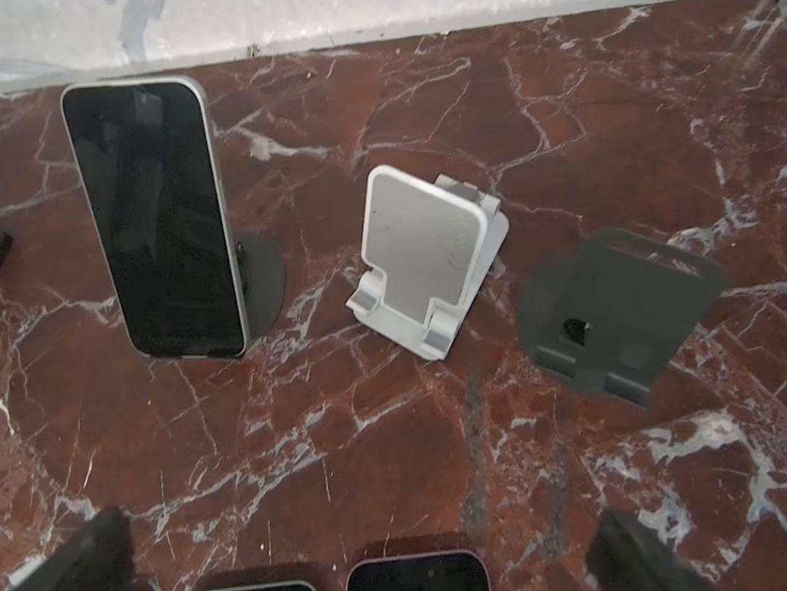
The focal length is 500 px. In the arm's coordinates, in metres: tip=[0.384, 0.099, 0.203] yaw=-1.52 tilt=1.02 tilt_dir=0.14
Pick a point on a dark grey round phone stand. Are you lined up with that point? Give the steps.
Dark grey round phone stand: pixel (259, 249)
Going straight down, the gripper lands at: (398, 558)
Error right in the image ≈ -0.090 m
Error up in the image ≈ 0.178 m
Image right, in the arm's axes = (cos(yaw), sin(yaw)) = (cos(-1.52), sin(-1.52)) = (0.051, -0.999)
Image up, in the arm's axes = (-sin(yaw), cos(yaw)) = (0.999, 0.051)
Move = error right * image right + error up * image up = -0.090 * (0.051, -0.999) + 0.178 * (0.999, 0.051) = (0.173, 0.099) m
New position = tip + move = (0.384, 0.099) + (0.173, 0.099) = (0.557, 0.198) m
Length of the move = sqrt(0.173^2 + 0.099^2) = 0.199 m
Lined up (within 0.02 m)? 0.199 >= 0.02, so no
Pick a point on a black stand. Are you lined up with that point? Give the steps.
Black stand: pixel (616, 305)
Going straight down, the gripper lands at: (398, 558)
Error right in the image ≈ 0.113 m
Error up in the image ≈ 0.096 m
Image right, in the arm's axes = (cos(yaw), sin(yaw)) = (cos(-1.52), sin(-1.52)) = (0.051, -0.999)
Image up, in the arm's axes = (-sin(yaw), cos(yaw)) = (0.999, 0.051)
Move = error right * image right + error up * image up = 0.113 * (0.051, -0.999) + 0.096 * (0.999, 0.051) = (0.102, -0.108) m
New position = tip + move = (0.384, 0.099) + (0.102, -0.108) = (0.486, -0.009) m
Length of the move = sqrt(0.102^2 + (-0.108)^2) = 0.149 m
Lined up (within 0.02 m)? 0.149 >= 0.02, so no
